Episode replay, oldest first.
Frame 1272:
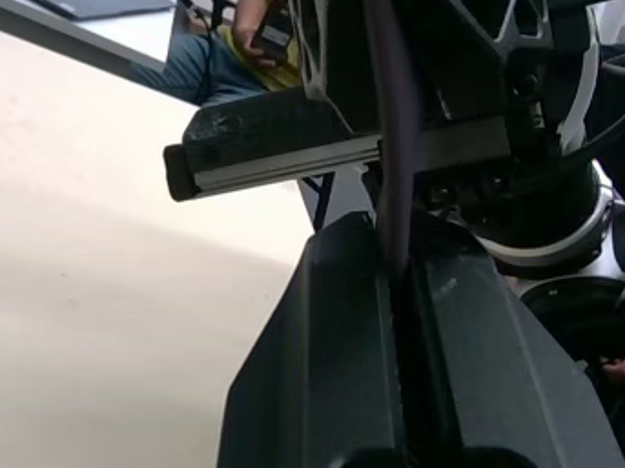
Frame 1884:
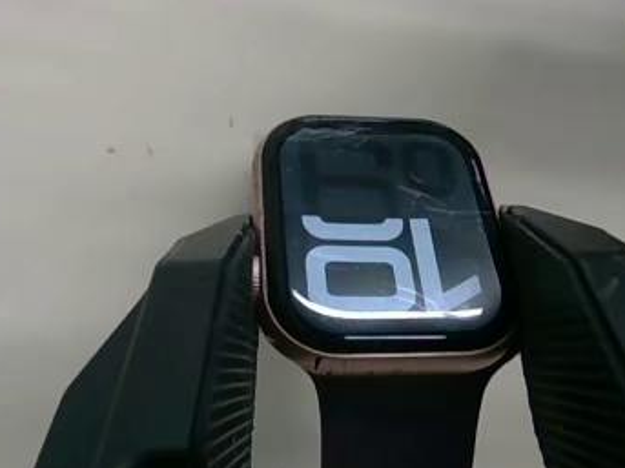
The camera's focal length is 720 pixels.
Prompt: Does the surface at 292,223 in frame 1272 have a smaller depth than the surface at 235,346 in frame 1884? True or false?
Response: False

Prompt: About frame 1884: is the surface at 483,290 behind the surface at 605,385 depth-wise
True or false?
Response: True

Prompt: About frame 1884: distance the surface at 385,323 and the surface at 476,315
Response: 0.011 metres

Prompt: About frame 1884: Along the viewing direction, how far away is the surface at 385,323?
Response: 0.086 metres

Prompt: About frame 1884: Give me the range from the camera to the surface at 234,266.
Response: 0.087 metres

